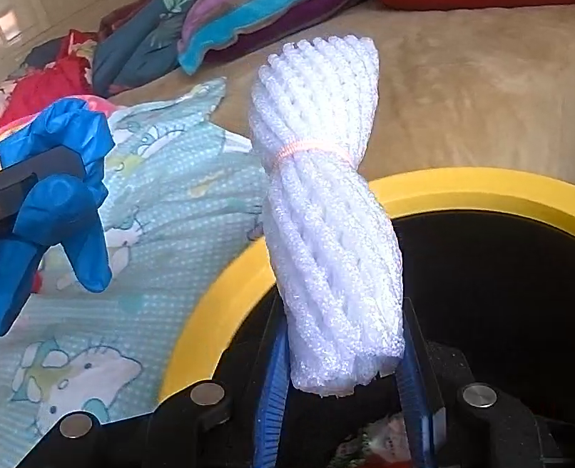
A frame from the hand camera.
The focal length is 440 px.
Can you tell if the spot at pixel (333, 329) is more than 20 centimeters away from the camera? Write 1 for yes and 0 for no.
0

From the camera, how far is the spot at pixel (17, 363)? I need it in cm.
~30.9 centimeters

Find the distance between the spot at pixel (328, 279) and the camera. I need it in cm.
~10.5 centimeters

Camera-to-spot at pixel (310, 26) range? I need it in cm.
~79.9 centimeters

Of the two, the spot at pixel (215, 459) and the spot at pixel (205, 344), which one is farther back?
the spot at pixel (205, 344)

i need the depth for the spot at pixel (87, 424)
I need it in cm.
~7.3 centimeters

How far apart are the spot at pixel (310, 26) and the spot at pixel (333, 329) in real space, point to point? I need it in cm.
~82.5 centimeters

